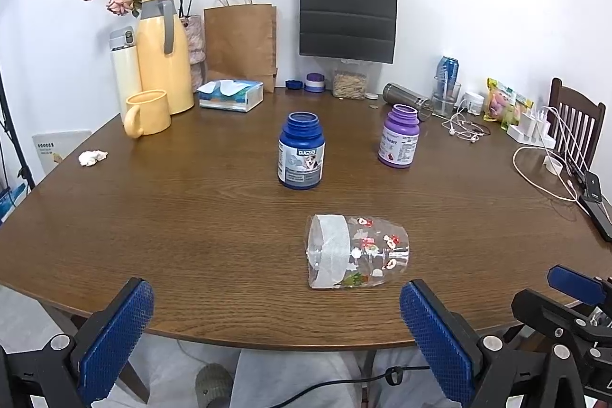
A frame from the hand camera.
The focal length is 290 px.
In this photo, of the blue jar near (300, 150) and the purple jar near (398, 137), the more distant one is the purple jar.
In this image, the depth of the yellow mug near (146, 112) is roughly 0.540 metres.
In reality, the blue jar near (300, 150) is 0.061 metres wide.
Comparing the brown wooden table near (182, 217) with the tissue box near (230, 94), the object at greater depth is the tissue box.
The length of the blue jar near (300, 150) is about 0.108 metres.
